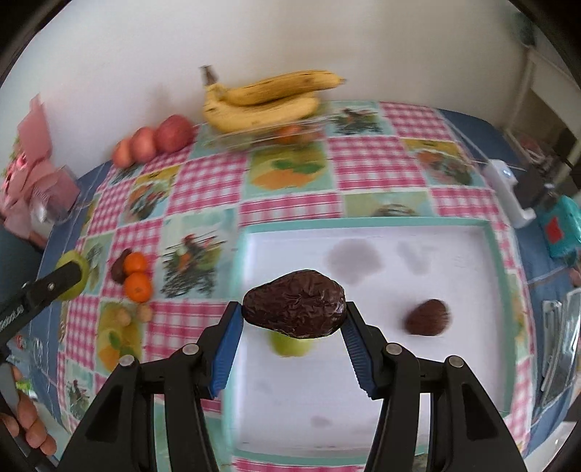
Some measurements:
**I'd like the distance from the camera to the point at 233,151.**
Roughly 33.3 cm from the viewpoint.

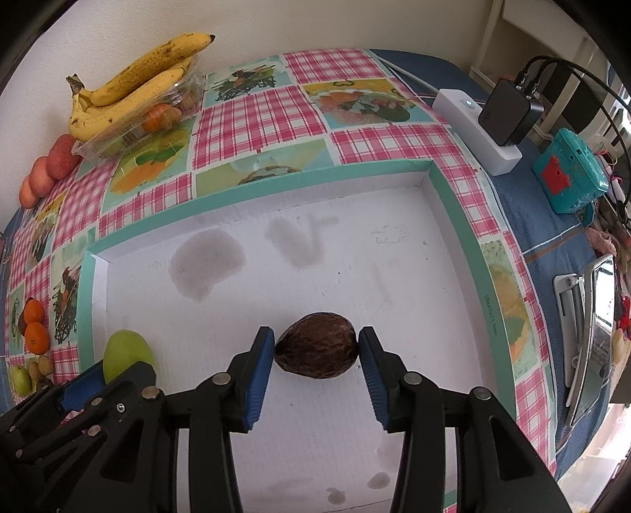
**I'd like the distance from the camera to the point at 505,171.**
Roughly 17.6 cm from the viewpoint.

